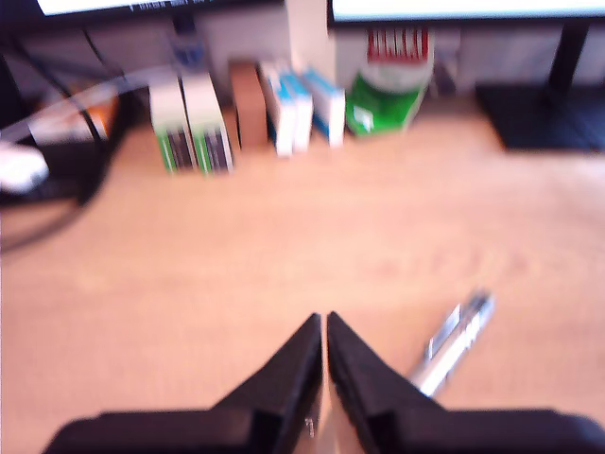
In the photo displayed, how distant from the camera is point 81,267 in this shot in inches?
12.44

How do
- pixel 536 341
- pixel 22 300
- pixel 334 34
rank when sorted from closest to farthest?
1. pixel 536 341
2. pixel 22 300
3. pixel 334 34

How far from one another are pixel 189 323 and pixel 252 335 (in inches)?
1.67

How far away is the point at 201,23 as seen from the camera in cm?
49.1

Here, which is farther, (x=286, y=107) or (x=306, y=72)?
(x=306, y=72)

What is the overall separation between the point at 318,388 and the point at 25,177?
0.37 metres

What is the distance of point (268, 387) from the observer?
0.09 meters

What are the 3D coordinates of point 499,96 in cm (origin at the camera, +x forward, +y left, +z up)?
(52.2, -22.6, 16.9)

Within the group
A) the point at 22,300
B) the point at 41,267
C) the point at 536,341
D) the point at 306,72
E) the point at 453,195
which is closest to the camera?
the point at 536,341

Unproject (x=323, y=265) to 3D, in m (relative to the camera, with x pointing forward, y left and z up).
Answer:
(0.311, -0.008, -0.022)

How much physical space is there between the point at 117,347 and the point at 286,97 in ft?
0.93

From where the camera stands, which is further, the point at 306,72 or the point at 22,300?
the point at 306,72

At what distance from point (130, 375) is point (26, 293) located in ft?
0.38

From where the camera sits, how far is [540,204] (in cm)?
36.2

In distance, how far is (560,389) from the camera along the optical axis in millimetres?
229

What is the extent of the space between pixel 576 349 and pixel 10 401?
31.8 centimetres

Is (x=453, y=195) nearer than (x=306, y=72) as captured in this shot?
Yes

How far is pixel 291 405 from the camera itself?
81 millimetres

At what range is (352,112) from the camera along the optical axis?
0.48 m

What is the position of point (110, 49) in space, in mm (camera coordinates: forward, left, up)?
(490, 232, 212)

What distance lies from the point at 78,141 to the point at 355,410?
44.9 cm

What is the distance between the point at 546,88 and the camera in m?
0.52

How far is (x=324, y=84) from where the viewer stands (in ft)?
1.50
